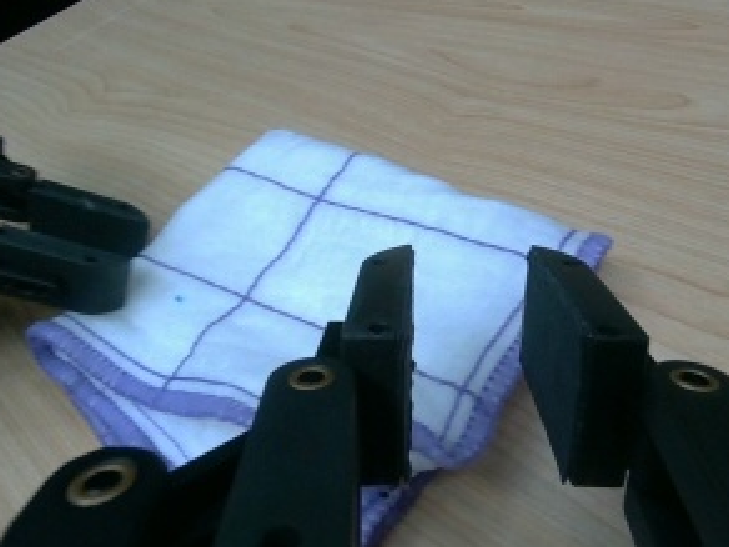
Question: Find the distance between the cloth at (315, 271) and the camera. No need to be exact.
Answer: The camera sees the cloth at (315, 271) at a depth of 20 cm.

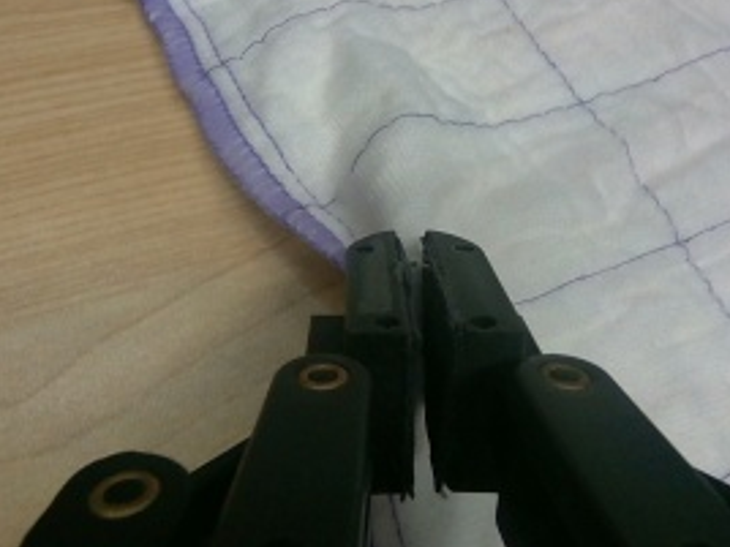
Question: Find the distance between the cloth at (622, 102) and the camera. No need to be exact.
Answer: The camera sees the cloth at (622, 102) at a depth of 15 cm.

